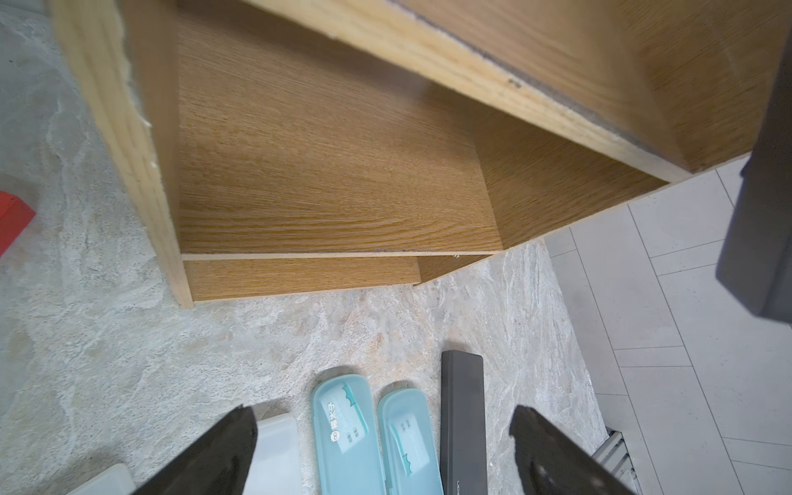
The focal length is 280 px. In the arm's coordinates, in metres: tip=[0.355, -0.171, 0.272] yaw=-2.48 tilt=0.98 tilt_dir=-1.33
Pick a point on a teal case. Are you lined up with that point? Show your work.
Teal case: at (402, 409)
Going straight down, the gripper lands at: (260, 391)
Gap right in the picture ~ 0.178 m
Gap up in the picture ~ -0.023 m
Picture right, in the arm's axes = (cos(yaw), sin(yaw)) = (cos(-2.48), sin(-2.48)) = (-0.789, -0.614)
Picture up, in the arm's axes = (-sin(yaw), cos(yaw)) = (0.614, -0.789)
Move = gap right * picture right + gap up * picture up = 0.178 * (-0.789, -0.614) + (-0.023) * (0.614, -0.789) = (-0.155, -0.091) m
Goal = tip + move = (0.355, -0.171) + (-0.155, -0.091) = (0.200, -0.262) m
Length of the move = sqrt((-0.155)**2 + (-0.091)**2) = 0.180 m
Lined up (within 0.02 m)? 0.180 >= 0.02, so no
